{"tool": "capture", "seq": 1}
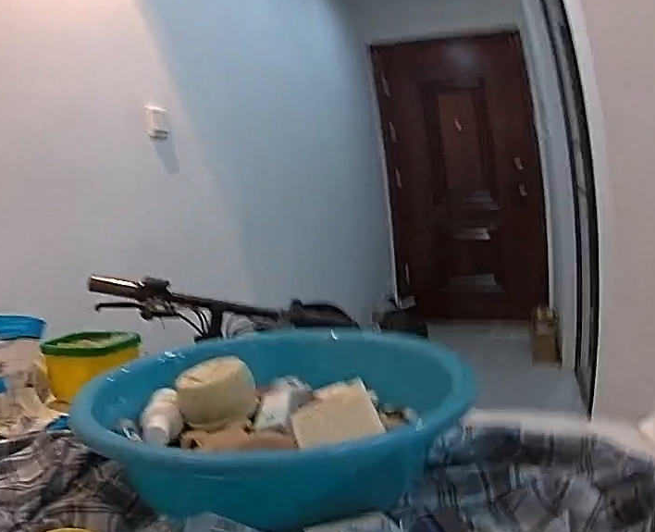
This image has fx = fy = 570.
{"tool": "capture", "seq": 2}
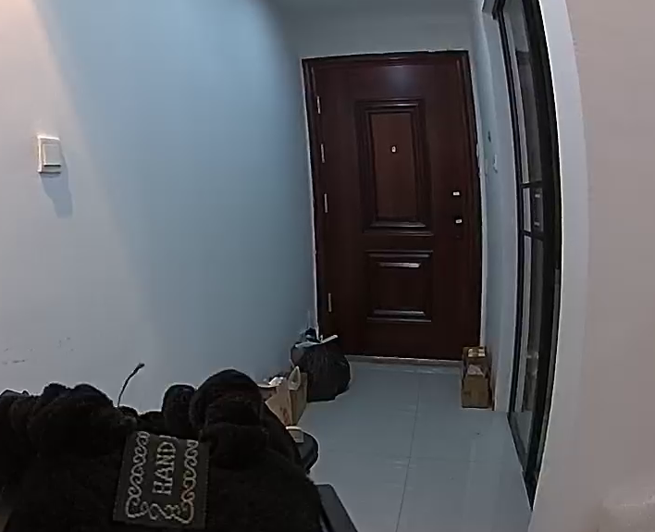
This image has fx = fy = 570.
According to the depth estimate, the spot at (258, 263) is 2.8 meters from the camera.
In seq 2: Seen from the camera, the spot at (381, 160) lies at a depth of 4.0 meters.
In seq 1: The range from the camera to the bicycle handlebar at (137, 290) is 1.0 meters.
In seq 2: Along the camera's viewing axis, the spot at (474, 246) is 3.9 meters out.
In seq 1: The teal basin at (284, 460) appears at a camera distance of 0.3 meters.
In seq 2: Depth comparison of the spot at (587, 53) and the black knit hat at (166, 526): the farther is the spot at (587, 53).
